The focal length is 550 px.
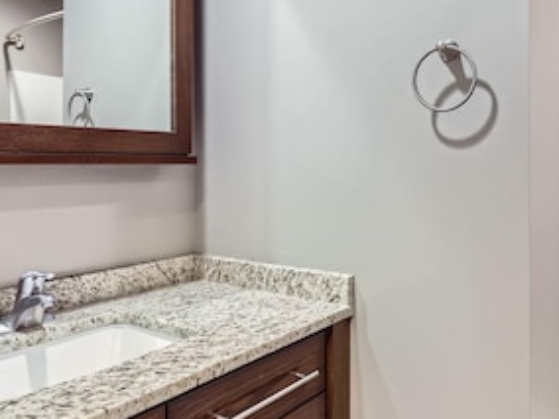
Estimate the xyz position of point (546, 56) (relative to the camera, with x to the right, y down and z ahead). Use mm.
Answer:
(678, -389, 1330)

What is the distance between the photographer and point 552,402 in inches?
56.5

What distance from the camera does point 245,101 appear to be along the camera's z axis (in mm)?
1725

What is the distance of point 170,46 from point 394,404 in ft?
4.02

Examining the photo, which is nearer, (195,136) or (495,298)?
(495,298)

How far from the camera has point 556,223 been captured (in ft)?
4.76

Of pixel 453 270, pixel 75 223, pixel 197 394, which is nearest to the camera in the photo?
pixel 197 394

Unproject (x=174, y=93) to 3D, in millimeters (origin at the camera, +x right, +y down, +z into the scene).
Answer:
(-319, -363, 1733)

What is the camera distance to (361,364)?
5.00 feet

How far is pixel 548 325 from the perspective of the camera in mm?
1396

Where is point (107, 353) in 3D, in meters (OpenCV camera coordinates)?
(-0.43, 0.36, 1.46)

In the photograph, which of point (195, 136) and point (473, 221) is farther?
point (195, 136)

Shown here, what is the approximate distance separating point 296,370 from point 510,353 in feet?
1.68

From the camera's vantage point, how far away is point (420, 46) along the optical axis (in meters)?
1.35

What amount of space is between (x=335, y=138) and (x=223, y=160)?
445 mm

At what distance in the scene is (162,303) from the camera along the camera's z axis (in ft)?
5.20

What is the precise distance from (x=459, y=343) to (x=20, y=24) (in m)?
1.34

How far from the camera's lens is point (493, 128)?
1.25 metres

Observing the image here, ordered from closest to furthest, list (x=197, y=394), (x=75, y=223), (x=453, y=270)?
(x=197, y=394) < (x=453, y=270) < (x=75, y=223)

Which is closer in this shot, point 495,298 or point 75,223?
point 495,298

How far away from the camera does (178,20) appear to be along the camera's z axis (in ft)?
5.63

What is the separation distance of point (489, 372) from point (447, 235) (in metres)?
0.34

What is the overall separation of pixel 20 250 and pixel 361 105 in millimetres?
960
